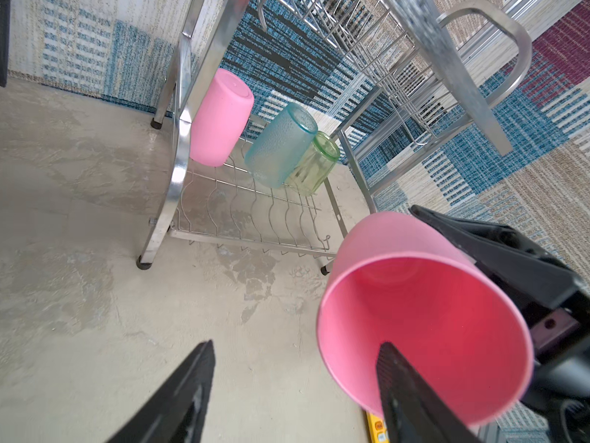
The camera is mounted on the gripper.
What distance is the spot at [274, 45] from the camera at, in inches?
It's 17.2 in away.

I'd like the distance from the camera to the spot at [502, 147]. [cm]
Roughly 26.8 cm from the viewpoint.

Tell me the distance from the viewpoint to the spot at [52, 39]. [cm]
It's about 30.5 cm away.

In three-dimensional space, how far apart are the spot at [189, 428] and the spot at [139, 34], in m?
Approximately 0.445 m.

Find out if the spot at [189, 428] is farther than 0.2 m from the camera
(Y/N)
N

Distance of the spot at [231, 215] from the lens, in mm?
About 411 mm.

